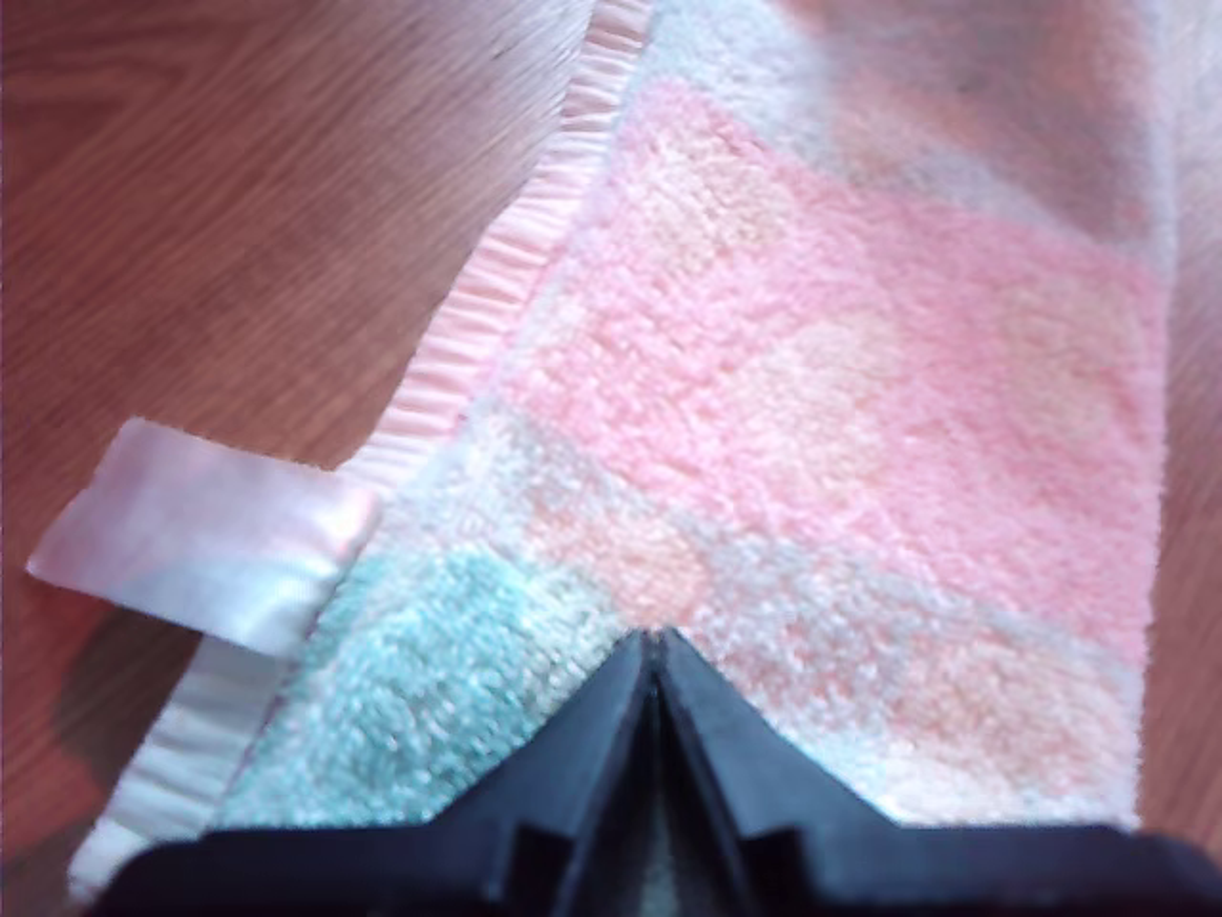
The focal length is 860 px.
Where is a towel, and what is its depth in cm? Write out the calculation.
Pixel: (787, 381)
Opposite edges: (386, 412), (1161, 412)
Size in the image = 1161 - 386 = 775 px
Physical size ≈ 14.0 cm
Distance = focal length * physical size / size in the image = 860 * 14.0 / 775 = 15.5 cm
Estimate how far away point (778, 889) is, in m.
0.063
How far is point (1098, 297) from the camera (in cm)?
16.5
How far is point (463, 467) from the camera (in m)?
0.142
